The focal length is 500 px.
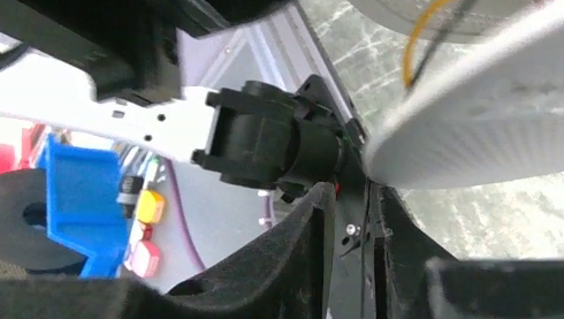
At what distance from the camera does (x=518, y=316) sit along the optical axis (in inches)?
1.18

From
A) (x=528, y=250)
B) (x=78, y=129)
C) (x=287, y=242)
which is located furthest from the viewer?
(x=78, y=129)

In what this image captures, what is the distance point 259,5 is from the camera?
117 mm

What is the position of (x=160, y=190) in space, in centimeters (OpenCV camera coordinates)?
(-18.0, 4.6, 81.0)

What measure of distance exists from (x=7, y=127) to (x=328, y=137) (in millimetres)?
1152

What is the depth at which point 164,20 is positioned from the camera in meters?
0.113

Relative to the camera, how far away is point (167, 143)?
40.2 centimetres

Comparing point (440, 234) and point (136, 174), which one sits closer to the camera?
point (440, 234)

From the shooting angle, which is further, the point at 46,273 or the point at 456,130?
the point at 46,273

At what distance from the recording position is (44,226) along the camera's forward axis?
86.8 cm

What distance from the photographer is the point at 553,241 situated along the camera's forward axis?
32.5 centimetres

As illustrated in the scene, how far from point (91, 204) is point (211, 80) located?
0.278 meters

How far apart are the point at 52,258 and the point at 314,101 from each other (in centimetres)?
52.0

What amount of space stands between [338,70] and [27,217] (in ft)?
1.930

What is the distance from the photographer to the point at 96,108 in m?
0.389

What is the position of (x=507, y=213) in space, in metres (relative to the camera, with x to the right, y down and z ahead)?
(0.170, 0.042, 0.357)

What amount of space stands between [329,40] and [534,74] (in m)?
0.517

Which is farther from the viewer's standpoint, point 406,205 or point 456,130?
point 406,205

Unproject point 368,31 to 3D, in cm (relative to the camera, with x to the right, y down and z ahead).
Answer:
(9.2, -13.5, 51.5)

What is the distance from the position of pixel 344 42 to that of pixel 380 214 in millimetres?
455

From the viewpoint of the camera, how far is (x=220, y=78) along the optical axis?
2.432ft

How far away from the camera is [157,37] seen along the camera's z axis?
11.0 centimetres

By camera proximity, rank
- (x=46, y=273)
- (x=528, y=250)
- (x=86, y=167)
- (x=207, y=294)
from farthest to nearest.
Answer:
(x=86, y=167), (x=46, y=273), (x=528, y=250), (x=207, y=294)
